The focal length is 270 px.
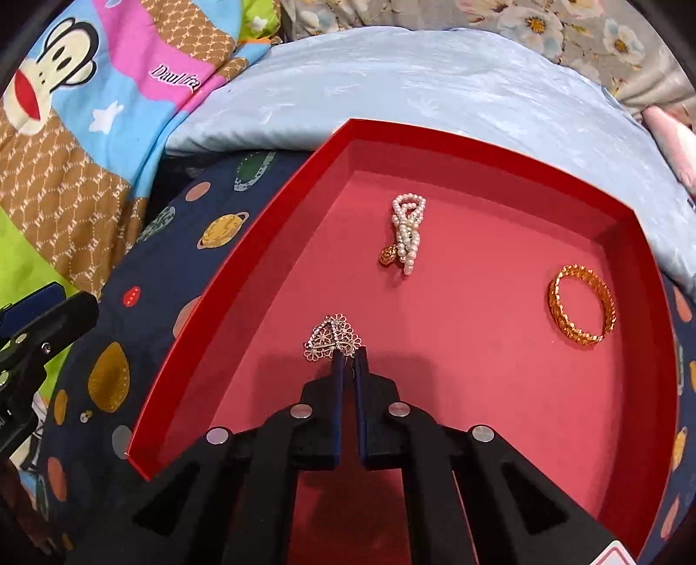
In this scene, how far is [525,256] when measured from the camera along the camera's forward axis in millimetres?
150

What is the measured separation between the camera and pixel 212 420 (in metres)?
0.115

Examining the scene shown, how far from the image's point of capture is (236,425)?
114 mm

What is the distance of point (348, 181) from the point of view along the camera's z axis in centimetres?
19.6

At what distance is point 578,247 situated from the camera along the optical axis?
150mm

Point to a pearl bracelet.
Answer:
(406, 234)

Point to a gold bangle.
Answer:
[581,304]

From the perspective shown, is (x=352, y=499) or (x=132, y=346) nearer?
(x=352, y=499)

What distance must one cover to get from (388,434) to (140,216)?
32.4 centimetres

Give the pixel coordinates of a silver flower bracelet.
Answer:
[330, 337]

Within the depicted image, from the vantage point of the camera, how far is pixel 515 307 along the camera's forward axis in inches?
5.29

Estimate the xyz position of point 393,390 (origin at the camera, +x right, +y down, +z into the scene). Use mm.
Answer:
(16, 35, 91)

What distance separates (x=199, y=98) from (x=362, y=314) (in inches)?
15.67

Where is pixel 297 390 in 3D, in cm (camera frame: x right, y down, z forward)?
(-2.5, 4.7, 12.2)

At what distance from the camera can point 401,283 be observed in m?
0.148

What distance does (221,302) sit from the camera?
0.107 metres

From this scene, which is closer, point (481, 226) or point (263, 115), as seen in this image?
point (481, 226)

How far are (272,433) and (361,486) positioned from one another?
60mm

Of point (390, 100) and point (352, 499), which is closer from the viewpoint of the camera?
point (352, 499)

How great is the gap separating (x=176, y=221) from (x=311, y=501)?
24.1 centimetres

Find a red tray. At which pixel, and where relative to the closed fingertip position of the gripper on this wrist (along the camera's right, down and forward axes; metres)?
(270, 260), offset (-0.042, -0.053, 0.006)
